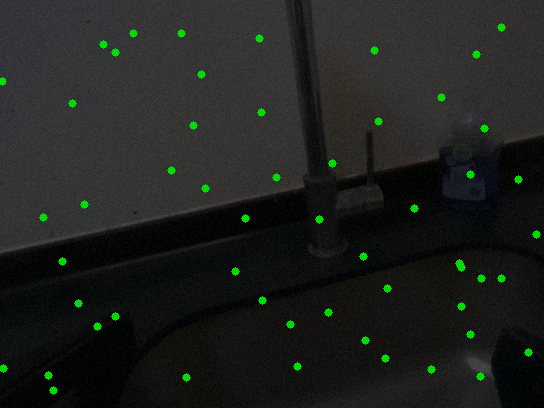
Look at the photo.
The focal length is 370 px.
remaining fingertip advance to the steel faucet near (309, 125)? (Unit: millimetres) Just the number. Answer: 322
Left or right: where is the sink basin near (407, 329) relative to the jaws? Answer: right
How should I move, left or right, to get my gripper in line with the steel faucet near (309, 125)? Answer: left
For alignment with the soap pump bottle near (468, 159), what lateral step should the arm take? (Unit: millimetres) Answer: 193 right
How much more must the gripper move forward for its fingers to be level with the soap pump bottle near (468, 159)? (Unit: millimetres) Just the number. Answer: 386
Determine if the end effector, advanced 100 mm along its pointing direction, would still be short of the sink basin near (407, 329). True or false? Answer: true
